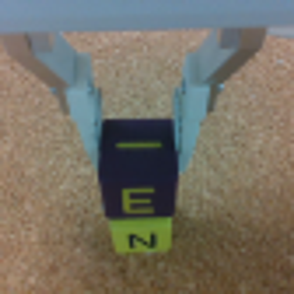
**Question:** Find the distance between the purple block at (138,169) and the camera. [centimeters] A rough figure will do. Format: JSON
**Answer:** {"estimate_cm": 17}

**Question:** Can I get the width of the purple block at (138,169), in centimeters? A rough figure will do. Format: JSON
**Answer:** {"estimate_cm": 4}

